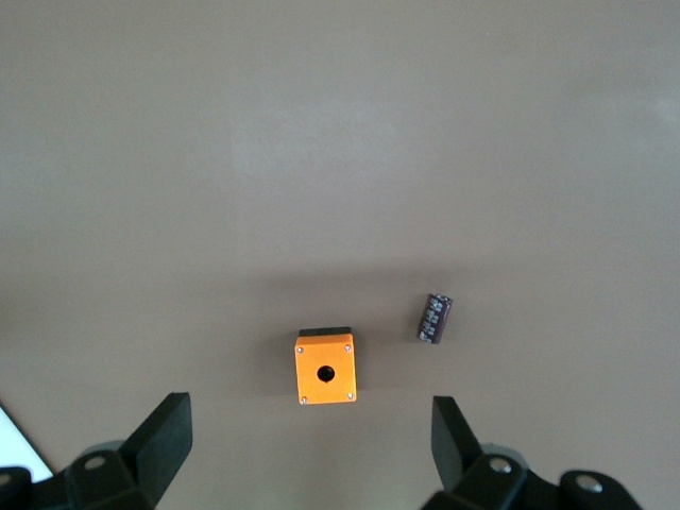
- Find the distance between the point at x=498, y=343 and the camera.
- 57.0 centimeters
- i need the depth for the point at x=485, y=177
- 53.5 centimeters
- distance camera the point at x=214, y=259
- 54.5 centimeters
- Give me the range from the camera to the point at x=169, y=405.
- 13.6 centimeters
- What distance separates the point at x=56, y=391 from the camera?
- 57.0 centimeters
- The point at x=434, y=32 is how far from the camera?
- 50.7 centimeters
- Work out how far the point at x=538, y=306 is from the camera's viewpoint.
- 56.3 centimeters
